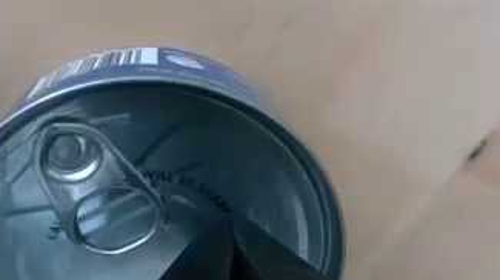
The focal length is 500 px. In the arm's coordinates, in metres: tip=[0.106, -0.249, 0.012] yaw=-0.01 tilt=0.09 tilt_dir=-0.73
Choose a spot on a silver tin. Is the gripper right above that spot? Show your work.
Silver tin: pixel (66, 174)
Spot straight below the gripper: (221, 194)
Gap right in the image ≈ -0.035 m
Gap up in the image ≈ 0.015 m
Image right, in the arm's axes = (cos(yaw), sin(yaw)) = (cos(-0.01), sin(-0.01)) = (1.000, -0.010)
Image up, in the arm's axes = (-sin(yaw), cos(yaw)) = (0.010, 1.000)
Move = gap right × image right + gap up × image up = -0.035 × (1.000, -0.010) + 0.015 × (0.010, 1.000) = (-0.035, 0.015) m
New position = tip + move = (0.106, -0.249) + (-0.035, 0.015) = (0.071, -0.234) m
Length of the move = √((-0.035)² + 0.015²) = 0.038 m
Lined up (within 0.02 m)? 0.038 ≥ 0.02, so no
